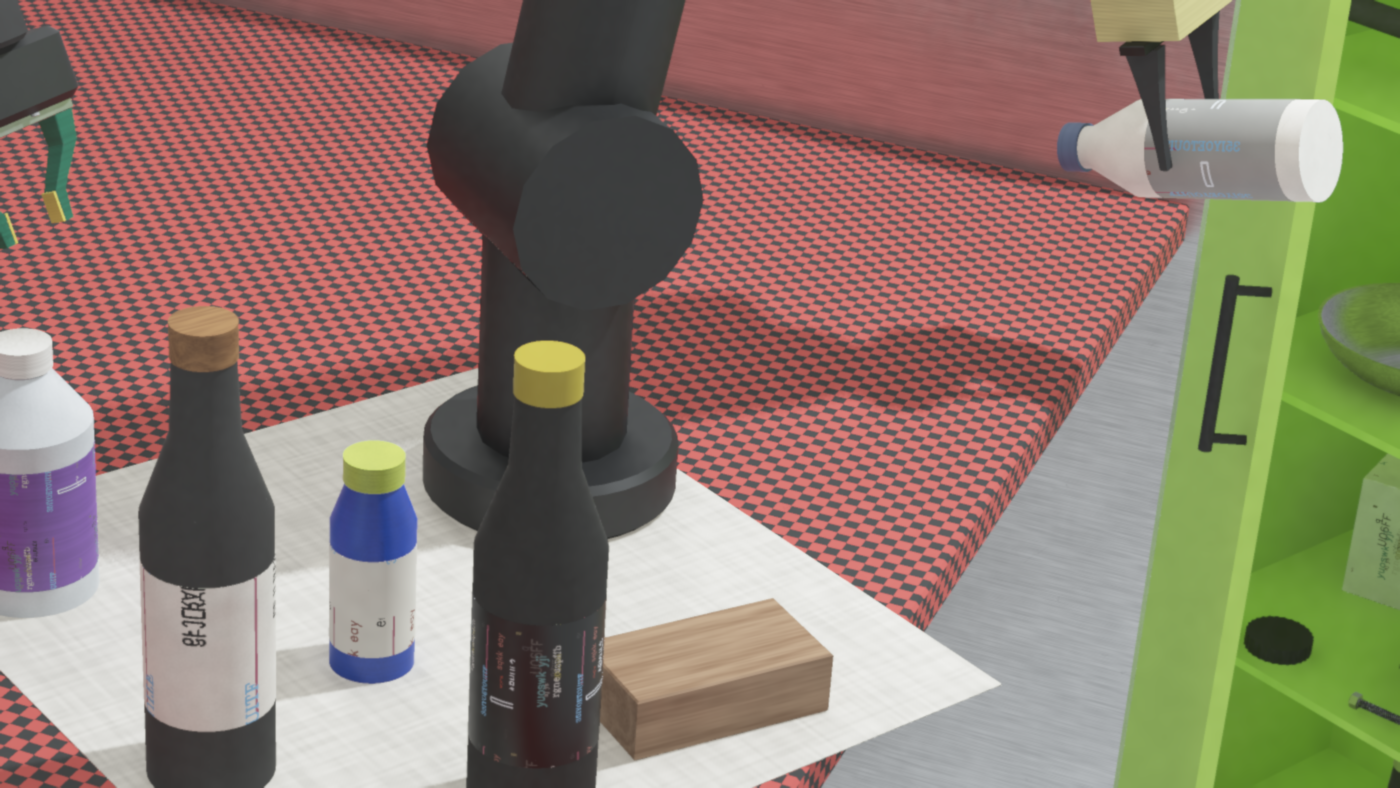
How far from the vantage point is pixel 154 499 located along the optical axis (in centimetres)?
124.0

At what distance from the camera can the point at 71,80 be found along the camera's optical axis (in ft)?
5.229

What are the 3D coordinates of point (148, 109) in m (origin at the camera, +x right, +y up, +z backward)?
(-0.398, 0.205, -2.046)

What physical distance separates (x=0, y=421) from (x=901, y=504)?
0.502 metres

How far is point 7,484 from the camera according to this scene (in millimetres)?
1393

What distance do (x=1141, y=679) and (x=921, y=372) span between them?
0.874 metres

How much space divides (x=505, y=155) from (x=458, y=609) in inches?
9.23

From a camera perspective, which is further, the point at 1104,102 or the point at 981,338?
the point at 1104,102

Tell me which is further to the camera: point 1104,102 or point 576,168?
point 1104,102

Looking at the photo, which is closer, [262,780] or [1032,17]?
[262,780]

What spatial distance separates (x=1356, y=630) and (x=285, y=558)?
133.6cm

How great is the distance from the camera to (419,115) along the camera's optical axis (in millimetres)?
2068

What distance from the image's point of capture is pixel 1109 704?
220.1cm

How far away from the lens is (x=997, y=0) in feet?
6.568

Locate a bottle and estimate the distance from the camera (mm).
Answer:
(539, 593), 1227 mm

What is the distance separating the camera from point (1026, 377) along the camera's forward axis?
1746 mm

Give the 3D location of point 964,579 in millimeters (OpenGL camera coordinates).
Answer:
(206, -144, -2205)

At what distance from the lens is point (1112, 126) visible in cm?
170.1
